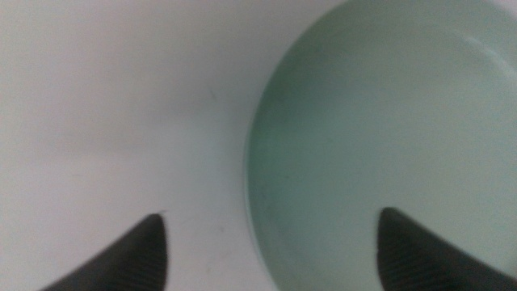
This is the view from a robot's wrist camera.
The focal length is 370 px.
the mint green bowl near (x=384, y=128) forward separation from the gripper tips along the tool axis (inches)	3.5
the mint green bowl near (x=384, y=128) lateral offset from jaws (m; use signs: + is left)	-0.065
